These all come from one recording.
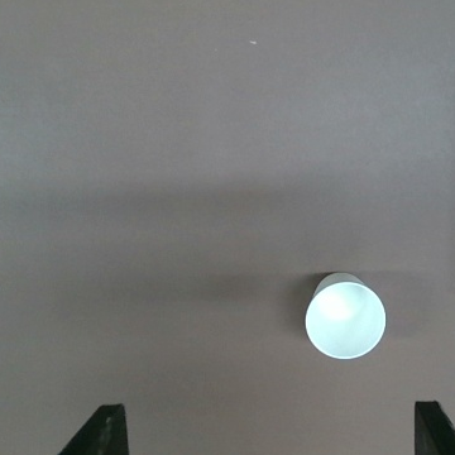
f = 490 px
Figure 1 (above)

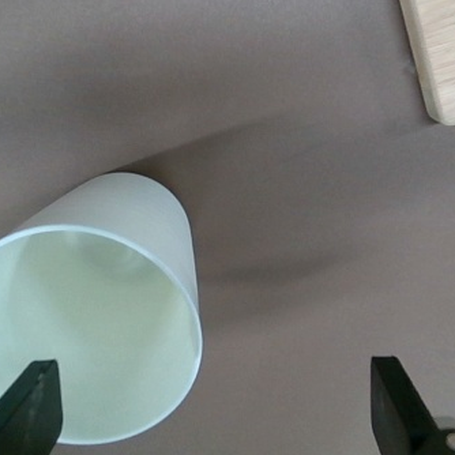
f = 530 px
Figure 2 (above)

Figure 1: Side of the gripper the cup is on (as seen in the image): right
